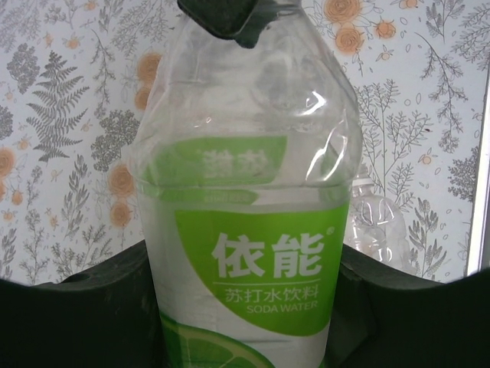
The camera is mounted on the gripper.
**If the green label seen at (268, 264) and the bottle seen at (375, 229) swapped places, which one would move leftward in the picture, the bottle seen at (375, 229) or the green label seen at (268, 264)?**
the bottle

**When adding a border on one side to centre the bottle seen at (375, 229), which side gets the border, left or right?**
right

**Applying a synthetic depth-of-field filter focused right near the lens, which would lose less detail, the green label seen at (268, 264) or the bottle seen at (375, 229)?**
the green label

